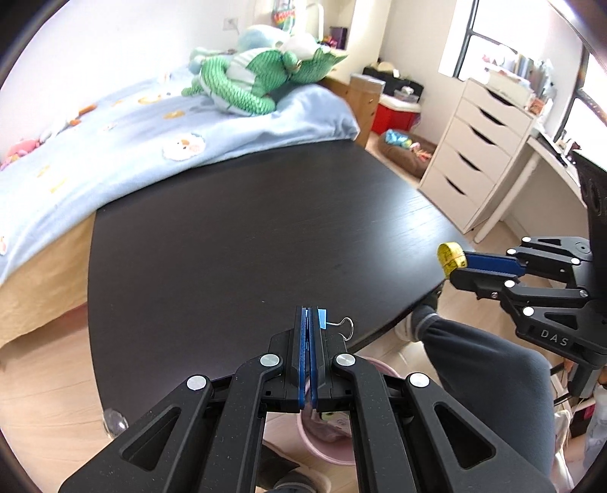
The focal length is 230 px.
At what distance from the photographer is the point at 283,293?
258 millimetres

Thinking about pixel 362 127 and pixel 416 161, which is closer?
pixel 362 127

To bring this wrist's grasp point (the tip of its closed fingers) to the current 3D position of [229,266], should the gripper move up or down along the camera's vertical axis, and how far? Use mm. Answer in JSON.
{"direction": "up", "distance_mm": 24}

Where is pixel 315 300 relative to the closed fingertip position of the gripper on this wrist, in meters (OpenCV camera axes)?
(0.011, 0.014, 0.127)

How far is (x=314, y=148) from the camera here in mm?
466

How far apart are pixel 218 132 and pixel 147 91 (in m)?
0.86

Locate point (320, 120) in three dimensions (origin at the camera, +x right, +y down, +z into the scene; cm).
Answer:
(3.2, -31.9, 48.0)

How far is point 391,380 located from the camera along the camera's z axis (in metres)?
0.07

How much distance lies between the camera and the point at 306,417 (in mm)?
449

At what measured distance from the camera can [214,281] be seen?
256 mm

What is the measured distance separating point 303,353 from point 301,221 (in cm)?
25.7

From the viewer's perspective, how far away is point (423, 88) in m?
1.22

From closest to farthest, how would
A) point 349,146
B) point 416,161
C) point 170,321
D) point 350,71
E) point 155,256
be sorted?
point 170,321 < point 155,256 < point 349,146 < point 416,161 < point 350,71

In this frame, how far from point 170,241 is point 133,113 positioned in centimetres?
71.4

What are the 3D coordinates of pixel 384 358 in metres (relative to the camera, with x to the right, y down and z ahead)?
(0.223, 0.290, 0.593)

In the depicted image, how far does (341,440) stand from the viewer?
413mm

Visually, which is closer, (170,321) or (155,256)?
(170,321)

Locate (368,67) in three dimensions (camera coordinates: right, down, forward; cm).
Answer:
(45.7, -139.6, 125.5)

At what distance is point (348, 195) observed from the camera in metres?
0.38

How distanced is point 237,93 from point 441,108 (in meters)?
1.55

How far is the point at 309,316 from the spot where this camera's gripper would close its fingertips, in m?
0.02

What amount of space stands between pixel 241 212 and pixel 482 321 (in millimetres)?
908

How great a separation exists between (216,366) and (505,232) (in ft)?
5.20

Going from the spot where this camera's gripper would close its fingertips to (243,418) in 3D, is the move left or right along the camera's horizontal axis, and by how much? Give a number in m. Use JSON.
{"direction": "left", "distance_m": 0.017}

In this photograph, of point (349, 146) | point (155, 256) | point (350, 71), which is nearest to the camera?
point (155, 256)

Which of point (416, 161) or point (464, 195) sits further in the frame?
point (416, 161)

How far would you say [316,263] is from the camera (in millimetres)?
288
